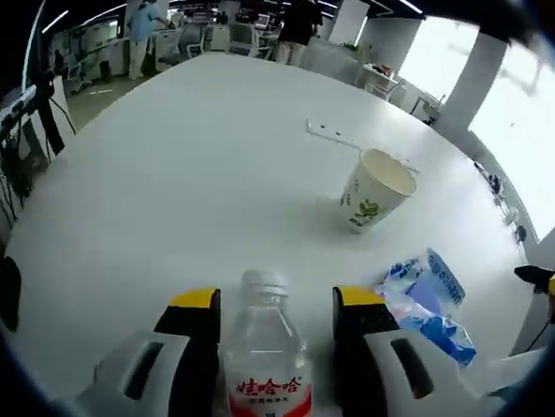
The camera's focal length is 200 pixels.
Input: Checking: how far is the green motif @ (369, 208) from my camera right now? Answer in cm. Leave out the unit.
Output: 18
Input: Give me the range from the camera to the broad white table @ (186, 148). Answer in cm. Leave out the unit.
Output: 24
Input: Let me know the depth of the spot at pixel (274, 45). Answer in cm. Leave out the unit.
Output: 206
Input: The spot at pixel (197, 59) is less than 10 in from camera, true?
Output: no
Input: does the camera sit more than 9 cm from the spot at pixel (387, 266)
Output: yes
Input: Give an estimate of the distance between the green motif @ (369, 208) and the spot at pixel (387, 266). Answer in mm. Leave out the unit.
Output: 81
